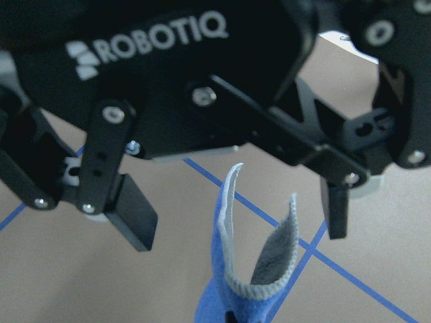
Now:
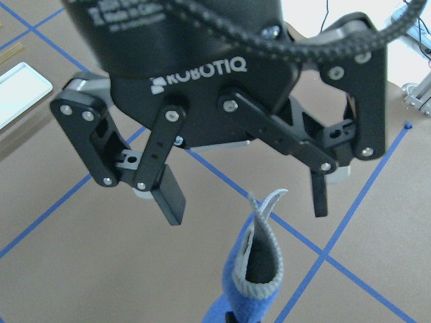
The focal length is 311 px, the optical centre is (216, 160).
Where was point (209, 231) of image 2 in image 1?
[188, 230]
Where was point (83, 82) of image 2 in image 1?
out of view
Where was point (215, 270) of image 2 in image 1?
[196, 272]
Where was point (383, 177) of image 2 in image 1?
hidden
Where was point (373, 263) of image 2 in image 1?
[361, 255]
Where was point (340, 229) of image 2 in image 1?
hidden
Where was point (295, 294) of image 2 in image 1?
[282, 293]
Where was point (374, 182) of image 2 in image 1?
hidden
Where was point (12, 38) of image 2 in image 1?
out of view
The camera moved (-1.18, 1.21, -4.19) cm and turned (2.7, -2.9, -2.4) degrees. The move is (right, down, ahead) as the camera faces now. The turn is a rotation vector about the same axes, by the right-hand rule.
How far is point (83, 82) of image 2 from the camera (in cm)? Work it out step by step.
In image 1: out of view, so can't triangulate
Depth by eye ≈ 14.9 cm
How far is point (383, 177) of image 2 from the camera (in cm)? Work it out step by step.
In image 1: hidden, so can't triangulate
Depth by eye ≈ 57.2 cm
